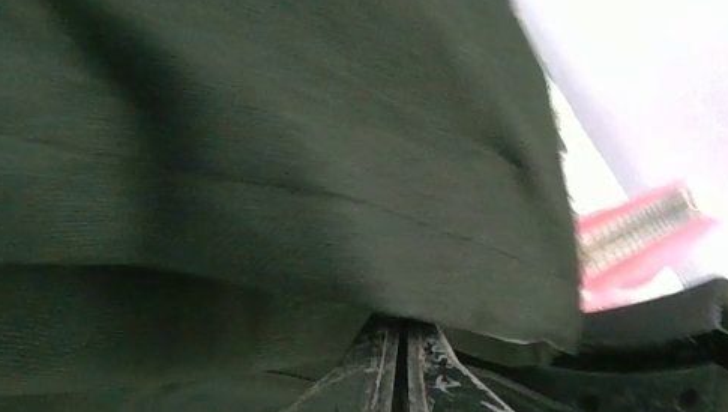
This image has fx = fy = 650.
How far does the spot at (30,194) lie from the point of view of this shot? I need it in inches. 4 inches
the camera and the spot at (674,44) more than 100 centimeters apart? No
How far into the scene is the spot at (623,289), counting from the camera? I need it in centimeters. 60 centimeters
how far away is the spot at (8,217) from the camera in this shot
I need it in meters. 0.10 meters
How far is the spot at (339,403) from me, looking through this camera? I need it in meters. 0.09 meters
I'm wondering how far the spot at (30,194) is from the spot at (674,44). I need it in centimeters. 82 centimeters
